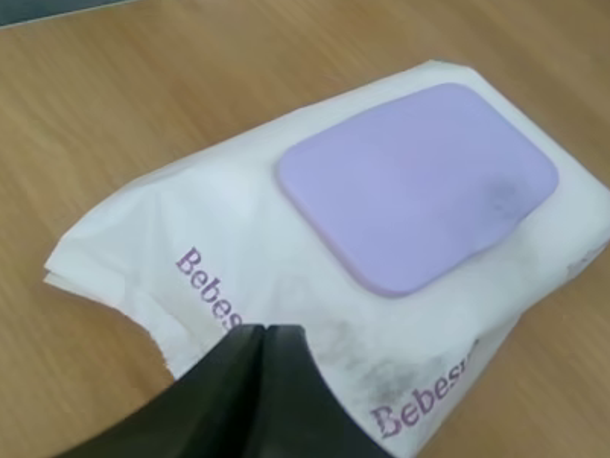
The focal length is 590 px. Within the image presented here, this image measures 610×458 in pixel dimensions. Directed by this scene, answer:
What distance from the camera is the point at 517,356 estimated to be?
27.6cm

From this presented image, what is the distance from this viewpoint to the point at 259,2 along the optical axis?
0.371m

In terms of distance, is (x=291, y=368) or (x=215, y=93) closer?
(x=291, y=368)

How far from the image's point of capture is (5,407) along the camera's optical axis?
0.209 meters

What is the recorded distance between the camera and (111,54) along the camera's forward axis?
0.312 metres

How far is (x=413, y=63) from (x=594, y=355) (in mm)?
206

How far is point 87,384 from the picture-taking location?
0.220m

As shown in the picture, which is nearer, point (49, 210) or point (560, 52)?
point (49, 210)

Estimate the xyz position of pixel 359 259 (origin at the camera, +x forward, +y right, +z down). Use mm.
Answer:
(188, 17, 9)

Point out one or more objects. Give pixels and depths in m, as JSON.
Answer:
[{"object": "lilac lid", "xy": [417, 183], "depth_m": 0.210}]

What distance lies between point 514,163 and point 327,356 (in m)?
0.110

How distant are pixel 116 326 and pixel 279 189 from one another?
0.089 meters

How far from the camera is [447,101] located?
0.243 meters

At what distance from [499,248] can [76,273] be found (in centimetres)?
14.7

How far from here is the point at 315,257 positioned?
190 mm

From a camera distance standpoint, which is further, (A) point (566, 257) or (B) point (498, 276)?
(A) point (566, 257)

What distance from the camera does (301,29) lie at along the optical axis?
0.366m

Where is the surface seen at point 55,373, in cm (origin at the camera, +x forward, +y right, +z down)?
(21.9, -9.0, 5.2)
